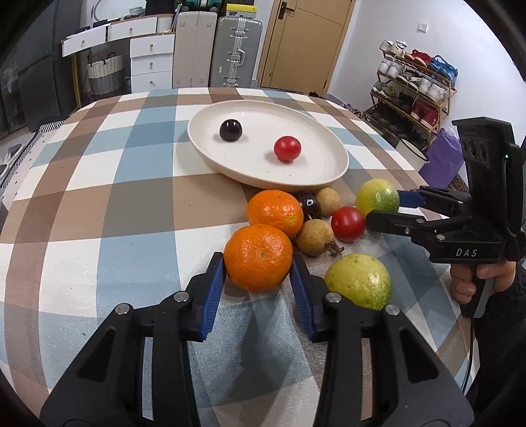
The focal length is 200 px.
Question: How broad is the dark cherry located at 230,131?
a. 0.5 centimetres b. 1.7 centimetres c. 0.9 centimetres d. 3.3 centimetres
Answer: d

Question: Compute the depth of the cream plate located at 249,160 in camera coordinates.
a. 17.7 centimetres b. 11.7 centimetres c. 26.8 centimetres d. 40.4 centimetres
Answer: c

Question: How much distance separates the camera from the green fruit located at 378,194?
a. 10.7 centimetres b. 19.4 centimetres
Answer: b

